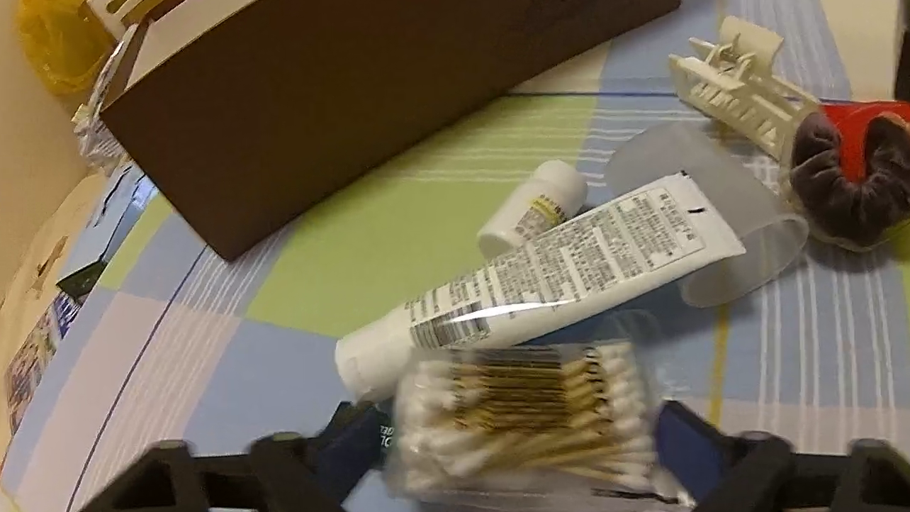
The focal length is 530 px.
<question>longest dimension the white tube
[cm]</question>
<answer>Best guess, 14.0 cm.</answer>
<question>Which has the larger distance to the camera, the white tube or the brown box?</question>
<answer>Looks like the brown box.</answer>
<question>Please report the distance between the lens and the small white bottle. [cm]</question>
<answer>It's about 20.3 cm away.</answer>
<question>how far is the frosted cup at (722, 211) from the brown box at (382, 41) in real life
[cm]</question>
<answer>I'd say 17.9 cm.</answer>
